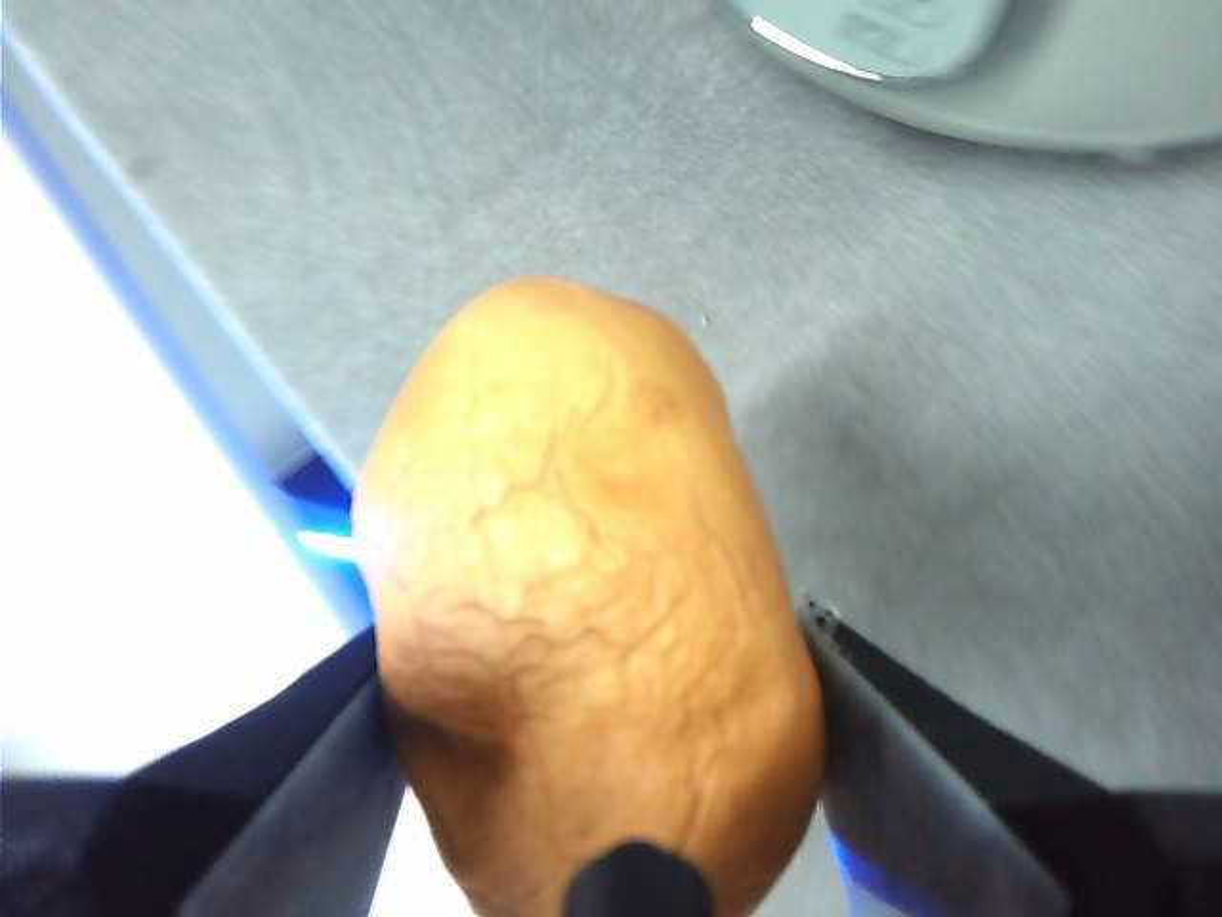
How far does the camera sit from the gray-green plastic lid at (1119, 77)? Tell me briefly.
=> Its depth is about 174 millimetres.
